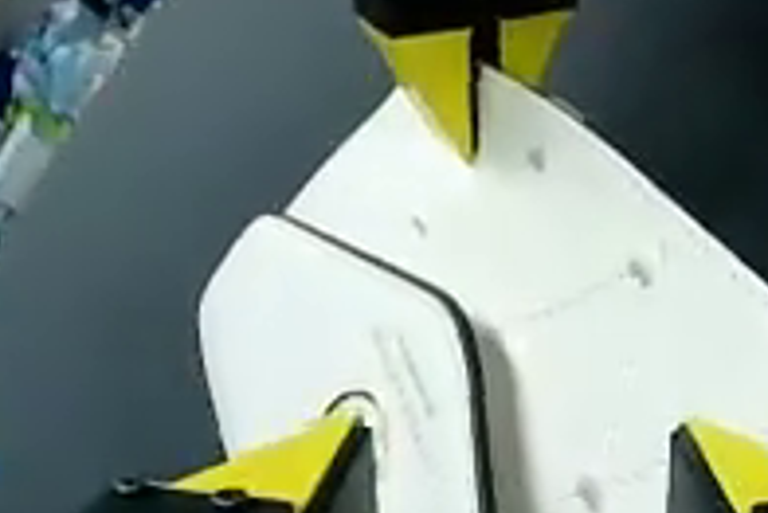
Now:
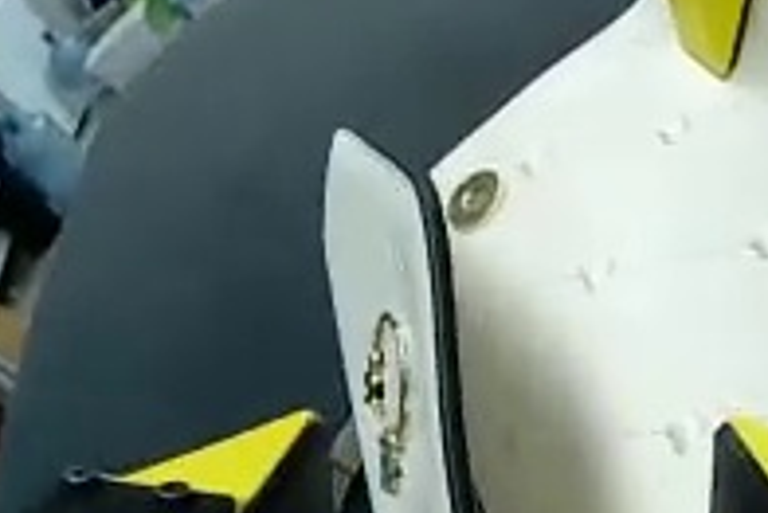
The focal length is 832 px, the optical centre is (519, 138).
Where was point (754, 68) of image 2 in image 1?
[491, 151]
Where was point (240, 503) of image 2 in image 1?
on the gripper
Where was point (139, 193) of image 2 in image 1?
[38, 333]
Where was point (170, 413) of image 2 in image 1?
out of view
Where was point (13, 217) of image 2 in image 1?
out of view
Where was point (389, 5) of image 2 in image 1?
[221, 109]
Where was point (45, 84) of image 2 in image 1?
out of view
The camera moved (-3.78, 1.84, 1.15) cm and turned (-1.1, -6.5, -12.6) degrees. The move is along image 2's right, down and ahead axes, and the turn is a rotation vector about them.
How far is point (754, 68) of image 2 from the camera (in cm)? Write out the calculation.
In image 1: (491, 151)
Lens distortion: small
With the camera's turn undone = (491, 151) rotated by (1.1, 6.5, 12.6) degrees = (584, 139)
Disparity in x = 584 - 754 = -170 px
Pixels from centre = 584 - 519 = 65 px
Depth = (focal length * move right - pixels from centre * move ahead) / disparity = (832 * (-3.78) - 65 * 1.15) / (-170) = (-3144.96 - 74.75) / (-170) = -3219.71 / (-170) = 18.9 cm
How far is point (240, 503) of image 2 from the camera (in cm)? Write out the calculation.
In image 1: it moves with the camera, so can't triangulate
Estimated depth ~ 8.9 cm
